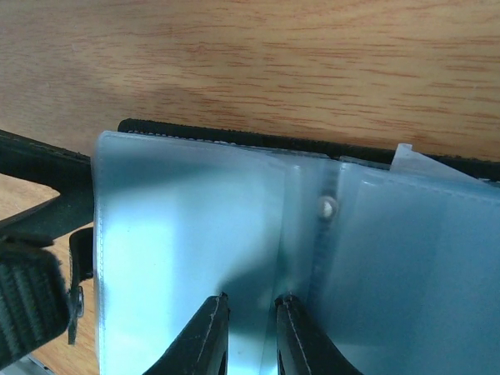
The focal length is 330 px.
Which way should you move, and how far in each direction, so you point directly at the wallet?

right by 0.030 meters, up by 0.032 meters

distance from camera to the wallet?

0.069 meters

